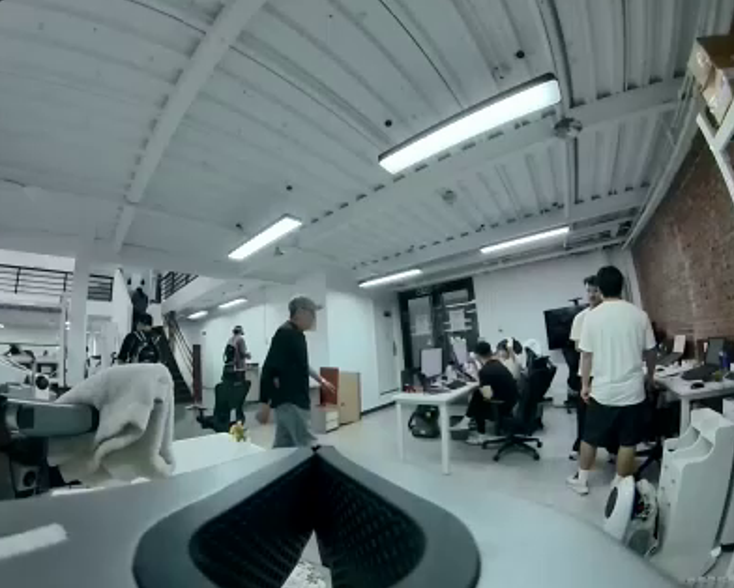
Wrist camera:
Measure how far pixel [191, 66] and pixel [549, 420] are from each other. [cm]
About 533.5 cm.
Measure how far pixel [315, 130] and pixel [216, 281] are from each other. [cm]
About 402.6 cm.
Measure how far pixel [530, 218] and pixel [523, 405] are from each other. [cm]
About 258.5 cm.
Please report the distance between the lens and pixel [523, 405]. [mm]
Approximately 2600 mm.
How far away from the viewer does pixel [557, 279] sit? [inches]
Its depth is about 190.4 in.
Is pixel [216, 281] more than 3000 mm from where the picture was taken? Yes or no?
yes
